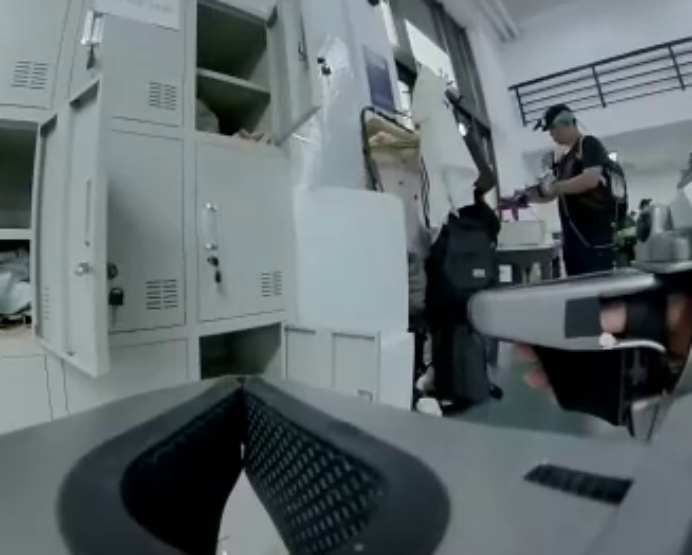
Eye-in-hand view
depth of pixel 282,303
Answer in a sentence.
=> From where the picture was taken, pixel 282,303 is about 849 millimetres away.
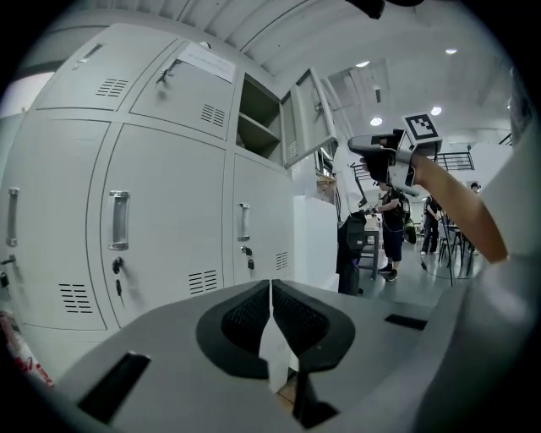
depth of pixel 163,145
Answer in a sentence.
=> From where the picture was taken, pixel 163,145 is about 210 millimetres away.
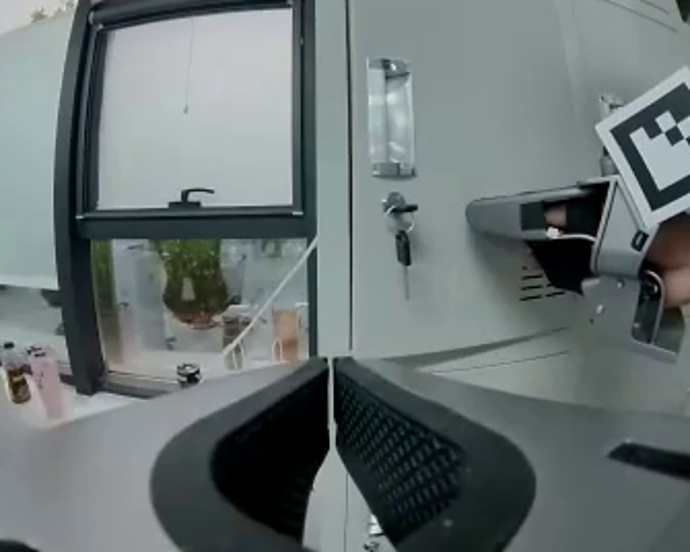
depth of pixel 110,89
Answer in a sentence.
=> From where the picture was taken, pixel 110,89 is about 860 millimetres away.
